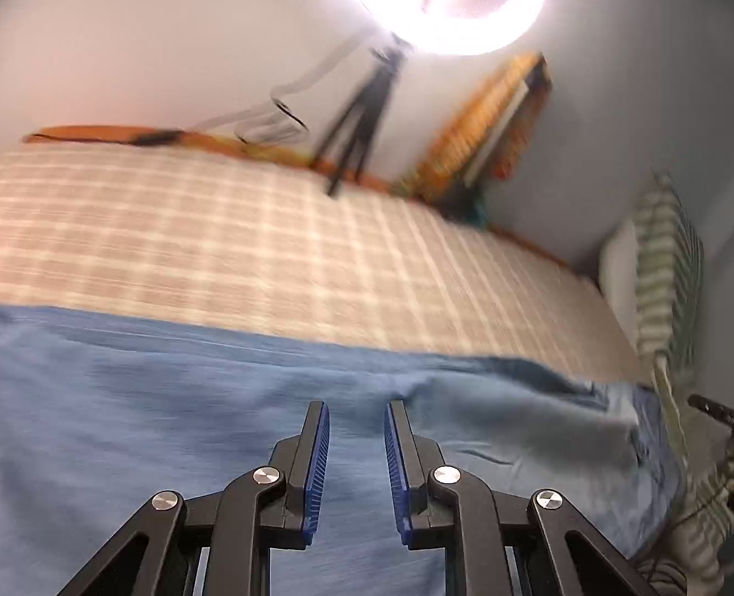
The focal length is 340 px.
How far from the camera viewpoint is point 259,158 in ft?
1.339

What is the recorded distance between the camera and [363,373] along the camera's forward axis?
8.66 inches

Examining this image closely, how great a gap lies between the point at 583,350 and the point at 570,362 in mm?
87

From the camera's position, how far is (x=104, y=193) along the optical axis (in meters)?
0.242

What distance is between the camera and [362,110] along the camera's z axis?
14.75 inches

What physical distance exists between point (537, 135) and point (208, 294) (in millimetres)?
522

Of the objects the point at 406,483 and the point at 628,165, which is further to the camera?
the point at 628,165

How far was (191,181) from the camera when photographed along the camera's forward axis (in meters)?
0.309

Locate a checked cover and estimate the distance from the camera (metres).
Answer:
[232,235], 0.277 metres

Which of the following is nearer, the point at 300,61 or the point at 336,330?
the point at 336,330

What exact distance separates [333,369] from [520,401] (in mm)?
161

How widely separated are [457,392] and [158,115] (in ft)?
1.668

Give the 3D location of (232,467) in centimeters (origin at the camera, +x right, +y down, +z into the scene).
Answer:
(-6.7, 8.3, 14.4)

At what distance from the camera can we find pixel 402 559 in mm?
139

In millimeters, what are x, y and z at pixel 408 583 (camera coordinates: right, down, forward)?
(23, 149, 130)

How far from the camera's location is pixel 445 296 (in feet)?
1.169

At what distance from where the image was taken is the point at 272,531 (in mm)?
60

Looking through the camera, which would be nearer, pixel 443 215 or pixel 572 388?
pixel 572 388
